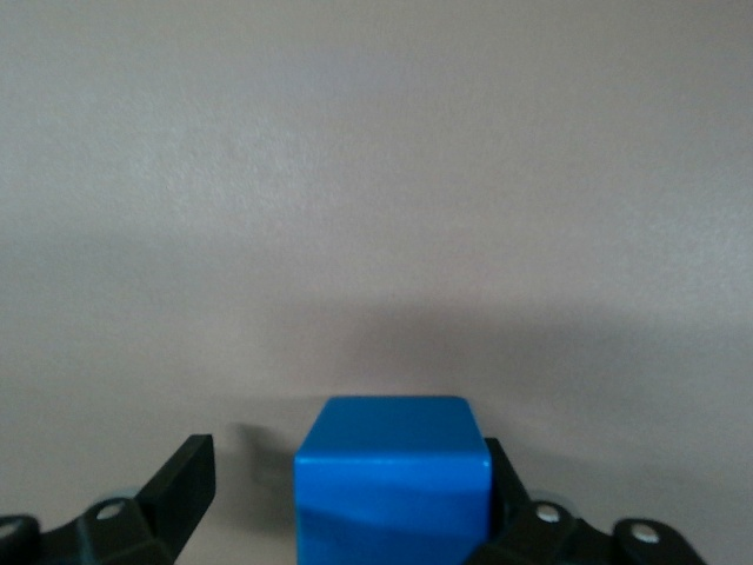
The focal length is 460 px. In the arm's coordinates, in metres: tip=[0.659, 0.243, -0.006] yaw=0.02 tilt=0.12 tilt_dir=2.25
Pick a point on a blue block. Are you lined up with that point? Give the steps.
Blue block: at (394, 478)
Where the gripper would land: (349, 450)
Error right in the picture ≈ 0.018 m
Error up in the picture ≈ 0.012 m (as if seen from straight overhead; perspective puts the point's pixel below the landing spot)
Picture right, in the arm's axes = (cos(yaw), sin(yaw)) = (cos(0.02), sin(0.02)) = (1.000, 0.020)
Picture up, in the arm's axes = (-sin(yaw), cos(yaw)) = (-0.020, 1.000)
Move = error right * picture right + error up * picture up = 0.018 * (1.000, 0.020) + 0.012 * (-0.020, 1.000) = (0.018, 0.012) m
New position = tip + move = (0.659, 0.243) + (0.018, 0.012) = (0.677, 0.255) m
Distance to move = sqrt(0.018^2 + 0.012^2) = 0.022 m
Lined up (within 0.02 m)? 0.022 >= 0.02, so no
